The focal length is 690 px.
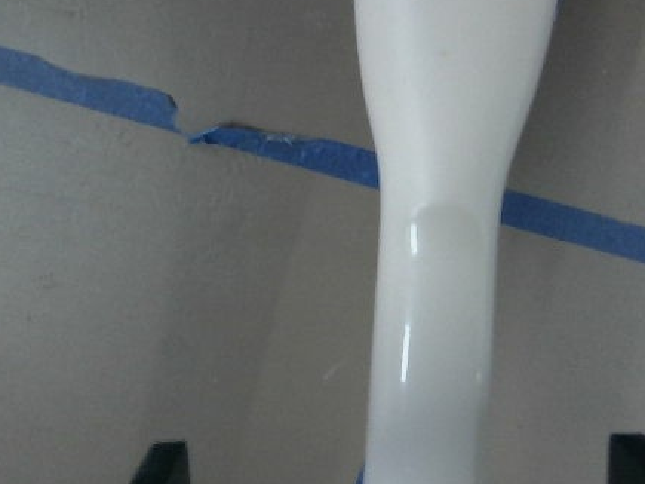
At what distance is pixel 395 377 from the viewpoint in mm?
125

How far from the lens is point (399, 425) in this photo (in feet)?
0.41

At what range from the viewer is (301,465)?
0.22 m

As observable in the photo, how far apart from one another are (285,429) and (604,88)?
13.5 centimetres

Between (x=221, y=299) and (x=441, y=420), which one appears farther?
(x=221, y=299)

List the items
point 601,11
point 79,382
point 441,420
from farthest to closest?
point 79,382 → point 601,11 → point 441,420

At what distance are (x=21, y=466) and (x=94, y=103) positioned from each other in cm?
12.3

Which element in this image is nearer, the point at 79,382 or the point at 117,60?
the point at 117,60

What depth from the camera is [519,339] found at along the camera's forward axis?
0.653 feet

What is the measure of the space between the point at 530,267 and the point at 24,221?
0.471 ft

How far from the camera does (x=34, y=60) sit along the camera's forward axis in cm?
18.2

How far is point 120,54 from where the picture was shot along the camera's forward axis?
0.591 ft

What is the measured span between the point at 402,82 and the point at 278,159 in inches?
2.70

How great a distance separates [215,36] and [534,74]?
90mm

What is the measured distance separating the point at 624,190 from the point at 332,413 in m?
0.11

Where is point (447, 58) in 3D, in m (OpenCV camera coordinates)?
(0.022, -0.032, 0.119)

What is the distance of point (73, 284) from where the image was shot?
0.20 meters

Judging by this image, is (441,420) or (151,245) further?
(151,245)

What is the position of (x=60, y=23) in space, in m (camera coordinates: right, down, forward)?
(-0.068, -0.057, 0.178)

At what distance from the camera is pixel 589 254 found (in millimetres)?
189

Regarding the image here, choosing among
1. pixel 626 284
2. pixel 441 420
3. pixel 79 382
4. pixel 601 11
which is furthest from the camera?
pixel 79 382

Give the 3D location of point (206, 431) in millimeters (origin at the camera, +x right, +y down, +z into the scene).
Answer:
(-36, 59, 218)

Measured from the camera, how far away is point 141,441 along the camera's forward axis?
22.2 cm
